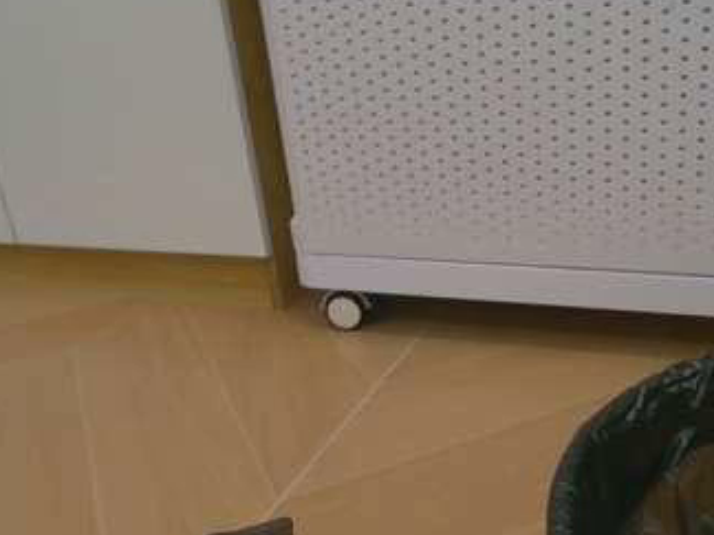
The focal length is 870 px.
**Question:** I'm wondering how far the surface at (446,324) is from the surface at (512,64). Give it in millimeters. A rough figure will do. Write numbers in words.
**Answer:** Three hundred seventeen millimetres.

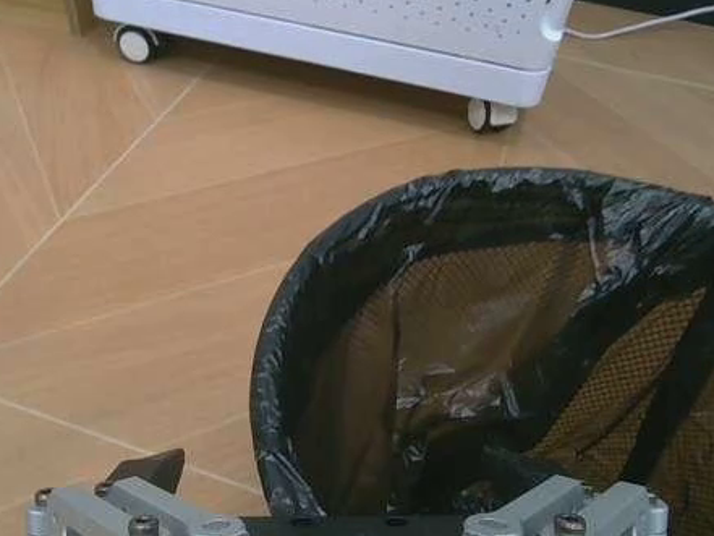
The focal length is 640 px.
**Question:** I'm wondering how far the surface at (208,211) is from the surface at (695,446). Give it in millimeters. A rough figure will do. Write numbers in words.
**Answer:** Four hundred seventy-five millimetres.

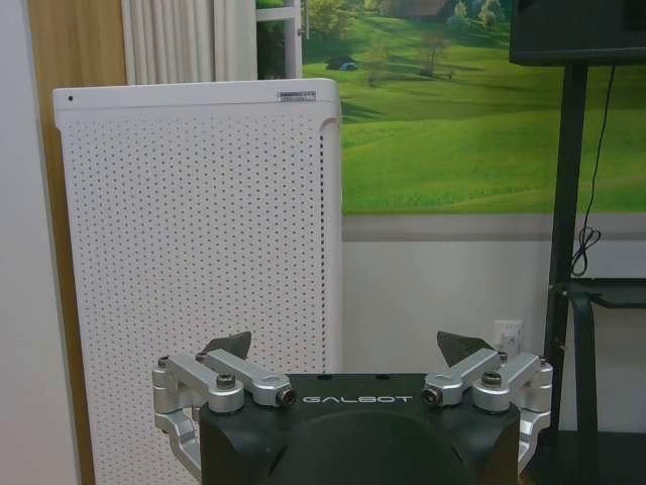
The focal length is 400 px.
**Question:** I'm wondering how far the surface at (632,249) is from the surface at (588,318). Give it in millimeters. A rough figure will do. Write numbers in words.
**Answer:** Three hundred seventy-seven millimetres.

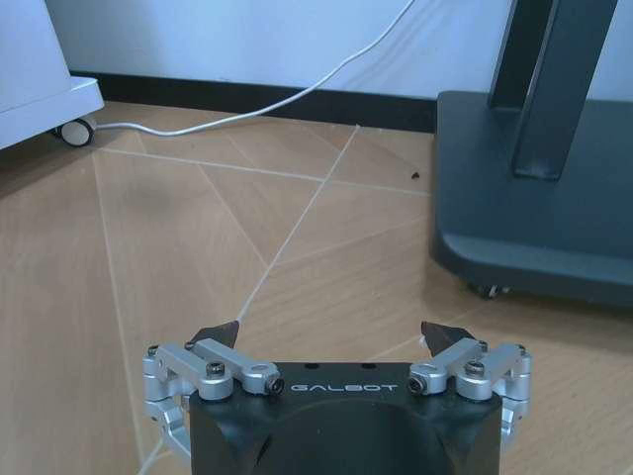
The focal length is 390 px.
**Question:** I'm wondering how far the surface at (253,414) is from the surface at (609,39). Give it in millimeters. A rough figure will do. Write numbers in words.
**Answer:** Six hundred seventy-nine millimetres.

